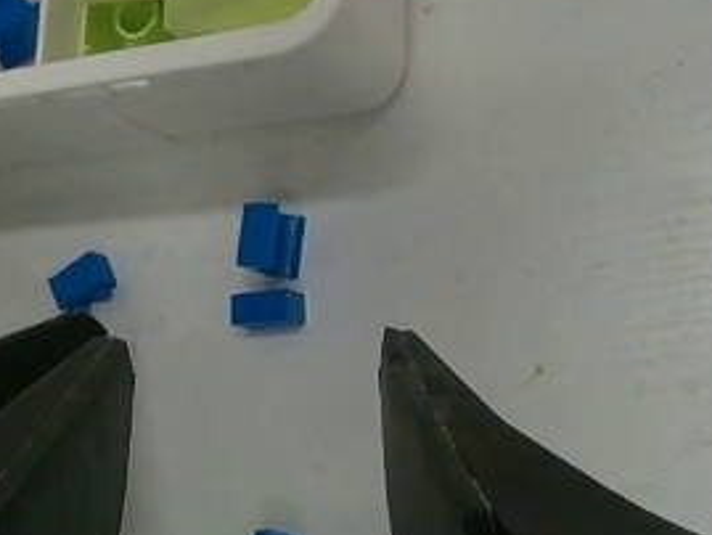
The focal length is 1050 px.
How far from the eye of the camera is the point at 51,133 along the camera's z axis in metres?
0.260

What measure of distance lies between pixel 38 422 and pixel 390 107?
16.6cm

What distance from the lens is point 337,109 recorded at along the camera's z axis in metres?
0.250

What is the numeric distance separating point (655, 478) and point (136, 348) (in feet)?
0.435

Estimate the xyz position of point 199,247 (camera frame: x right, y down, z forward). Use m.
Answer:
(-0.041, -0.005, 0.271)

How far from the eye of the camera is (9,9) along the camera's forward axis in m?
0.281

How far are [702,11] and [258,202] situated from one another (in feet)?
0.374

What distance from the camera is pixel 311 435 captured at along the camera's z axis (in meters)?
0.250

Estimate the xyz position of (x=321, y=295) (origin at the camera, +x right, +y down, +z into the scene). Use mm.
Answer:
(-9, 7, 255)

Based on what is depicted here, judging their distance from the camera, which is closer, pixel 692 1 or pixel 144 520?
pixel 692 1

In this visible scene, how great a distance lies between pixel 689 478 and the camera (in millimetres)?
216

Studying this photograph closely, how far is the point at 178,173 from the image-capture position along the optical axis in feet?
0.913

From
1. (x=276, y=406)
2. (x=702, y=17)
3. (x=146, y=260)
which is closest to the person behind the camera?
(x=702, y=17)

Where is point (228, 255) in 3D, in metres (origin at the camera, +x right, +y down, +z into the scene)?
(-0.033, -0.003, 0.268)

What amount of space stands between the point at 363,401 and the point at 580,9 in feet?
0.339

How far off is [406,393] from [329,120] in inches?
6.16

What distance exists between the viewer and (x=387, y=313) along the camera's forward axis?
24.8 cm

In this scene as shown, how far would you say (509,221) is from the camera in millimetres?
240

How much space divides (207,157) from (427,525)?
19.7 centimetres

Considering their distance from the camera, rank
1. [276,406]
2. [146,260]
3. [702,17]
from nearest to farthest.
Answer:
[702,17] → [276,406] → [146,260]

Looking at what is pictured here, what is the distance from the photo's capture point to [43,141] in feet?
0.874

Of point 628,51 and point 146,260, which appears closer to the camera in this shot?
point 628,51

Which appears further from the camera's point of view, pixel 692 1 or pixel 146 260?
pixel 146 260
